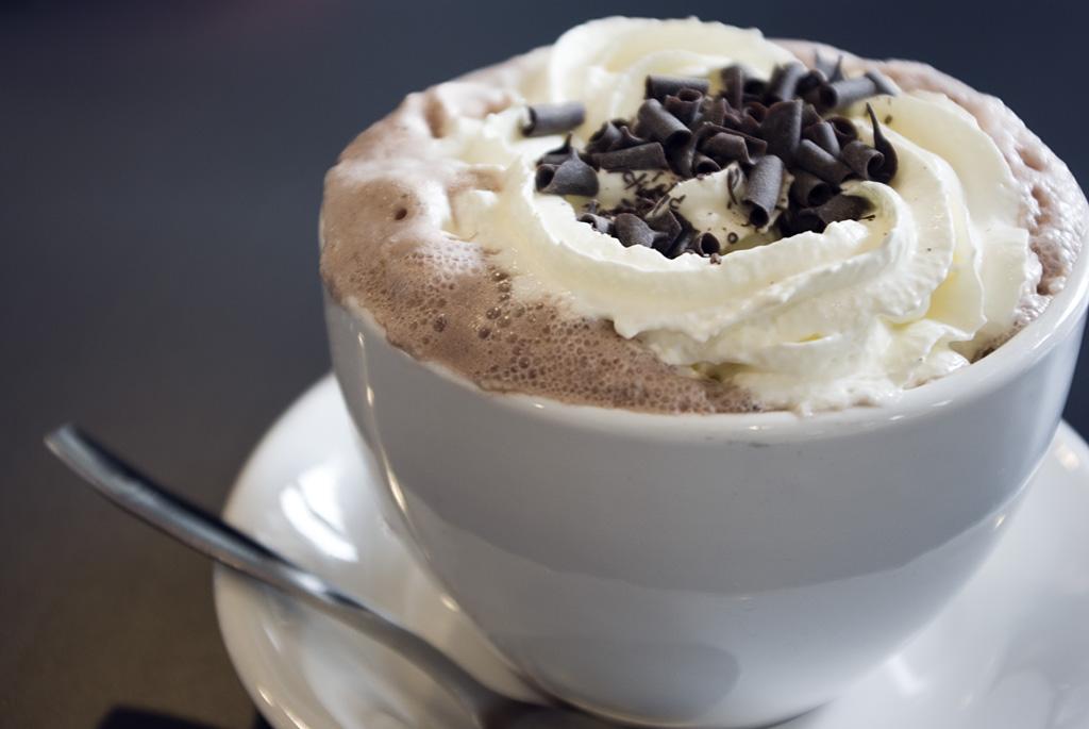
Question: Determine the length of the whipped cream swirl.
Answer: 2.6 in.

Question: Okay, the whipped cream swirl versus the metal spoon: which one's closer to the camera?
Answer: The whipped cream swirl.

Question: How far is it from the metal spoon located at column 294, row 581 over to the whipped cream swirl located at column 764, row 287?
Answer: 3.3 in.

